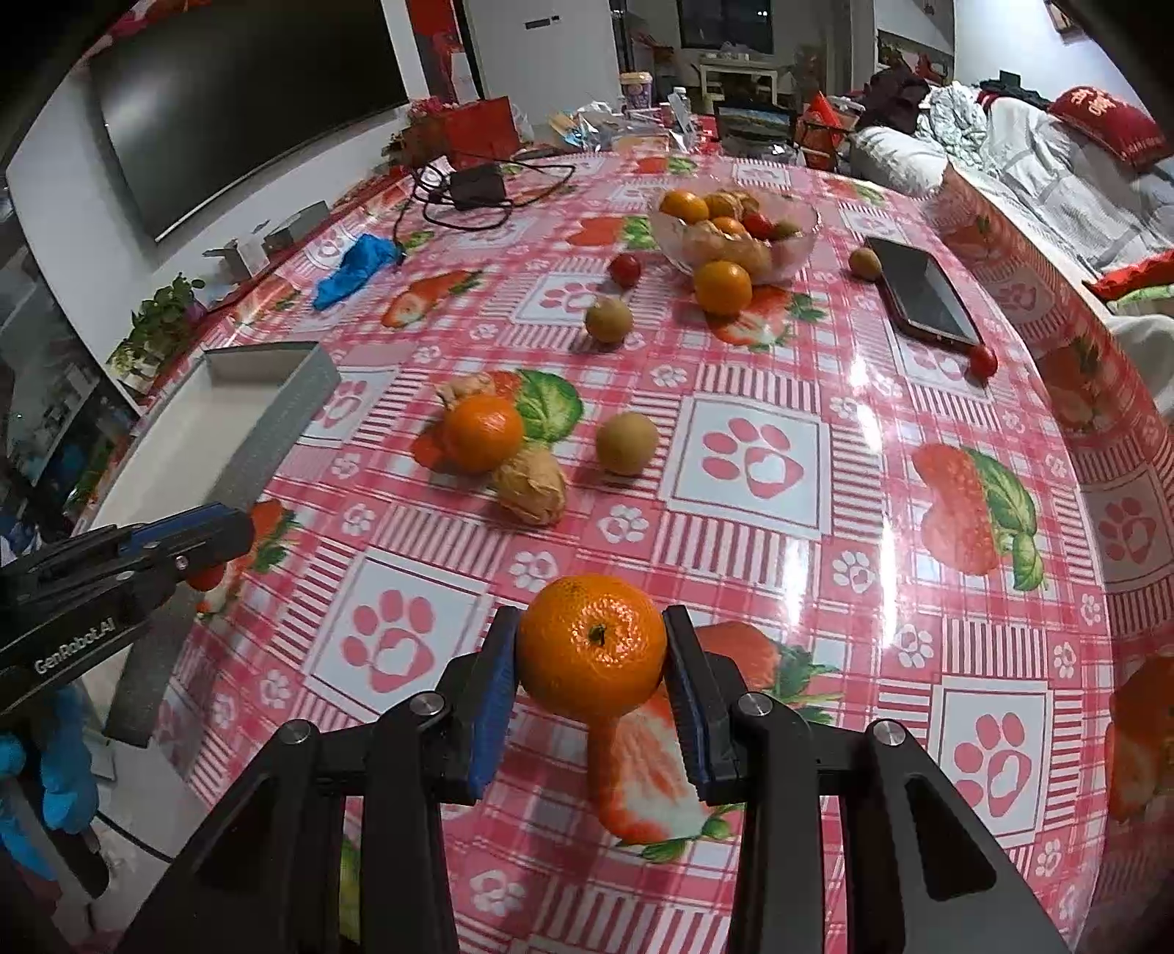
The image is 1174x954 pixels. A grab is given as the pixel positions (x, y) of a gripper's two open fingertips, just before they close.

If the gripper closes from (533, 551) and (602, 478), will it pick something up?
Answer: No

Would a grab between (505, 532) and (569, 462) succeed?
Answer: Yes

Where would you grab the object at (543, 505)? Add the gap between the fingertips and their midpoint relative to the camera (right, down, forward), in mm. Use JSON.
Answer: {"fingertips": [[478, 520], [590, 476]], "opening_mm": 50, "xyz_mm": [-24, -1, 186]}

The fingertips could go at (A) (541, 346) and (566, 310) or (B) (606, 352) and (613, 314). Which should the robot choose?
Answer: B

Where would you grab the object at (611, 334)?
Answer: [[550, 332], [674, 333]]

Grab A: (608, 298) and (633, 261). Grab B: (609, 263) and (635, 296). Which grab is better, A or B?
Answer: B

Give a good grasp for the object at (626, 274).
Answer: [[593, 264], [656, 295]]

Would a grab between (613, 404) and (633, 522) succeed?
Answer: Yes

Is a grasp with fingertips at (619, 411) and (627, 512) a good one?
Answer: Yes

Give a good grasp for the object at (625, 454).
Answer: [[595, 495], [657, 419]]

